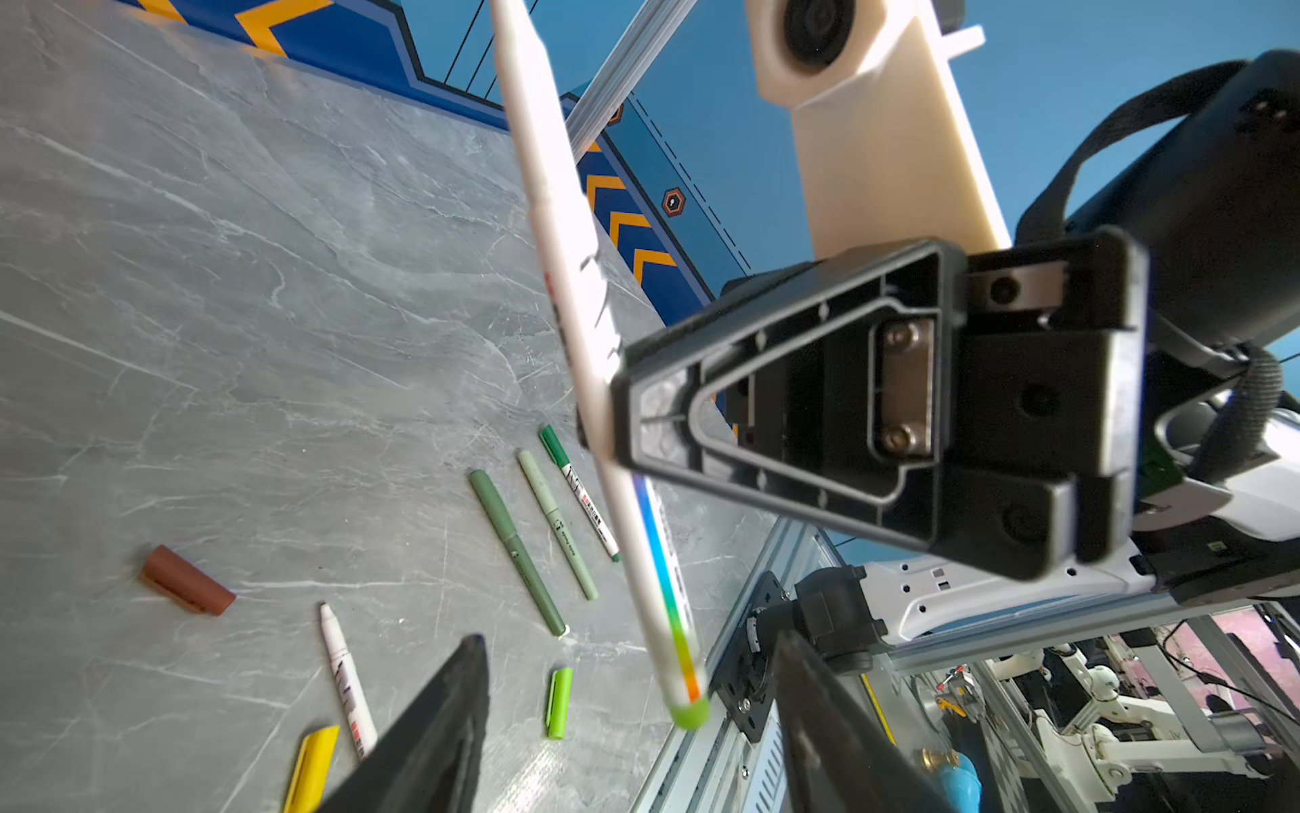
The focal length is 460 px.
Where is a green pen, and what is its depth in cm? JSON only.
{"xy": [481, 481], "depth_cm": 37.1}
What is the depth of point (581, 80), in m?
0.772
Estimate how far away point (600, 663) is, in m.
0.377
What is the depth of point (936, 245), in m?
0.095
